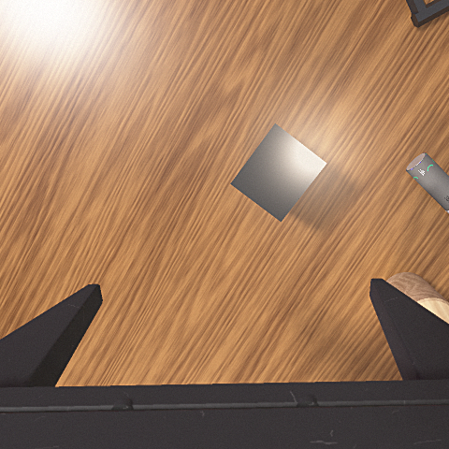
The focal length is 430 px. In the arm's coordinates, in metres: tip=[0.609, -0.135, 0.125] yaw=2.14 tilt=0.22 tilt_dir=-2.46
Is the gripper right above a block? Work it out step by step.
Block: pixel (278, 172)
Going straight down, the gripper lands at: (253, 219)
Error right in the image ~ 0.015 m
Error up in the image ~ 0.031 m
Image right, in the arm's axes = (cos(yaw), sin(yaw)) = (cos(2.14), sin(2.14)) = (-0.539, 0.842)
Image up, in the arm's axes = (-sin(yaw), cos(yaw)) = (-0.842, -0.539)
Move = error right * image right + error up * image up = 0.015 * (-0.539, 0.842) + 0.031 * (-0.842, -0.539) = (-0.034, -0.004) m
Target = tip + move = (0.609, -0.135) + (-0.034, -0.004) = (0.575, -0.139) m
Length of the move = sqrt((-0.034)**2 + (-0.004)**2) = 0.034 m
Lined up (within 0.02 m)? 0.034 >= 0.02, so no
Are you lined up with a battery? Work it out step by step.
Battery: pixel (446, 192)
Going straight down, the gripper lands at: (253, 219)
Error right in the image ~ 0.107 m
Error up in the image ~ 0.016 m
Image right, in the arm's axes = (cos(yaw), sin(yaw)) = (cos(2.14), sin(2.14)) = (-0.539, 0.842)
Image up, in the arm's axes = (-sin(yaw), cos(yaw)) = (-0.842, -0.539)
Move = error right * image right + error up * image up = 0.107 * (-0.539, 0.842) + 0.016 * (-0.842, -0.539) = (-0.071, 0.081) m
Target = tip + move = (0.609, -0.135) + (-0.071, 0.081) = (0.538, -0.054) m
Length of the move = sqrt((-0.071)**2 + 0.081**2) = 0.108 m
Lined up (within 0.02 m)? 0.108 >= 0.02, so no
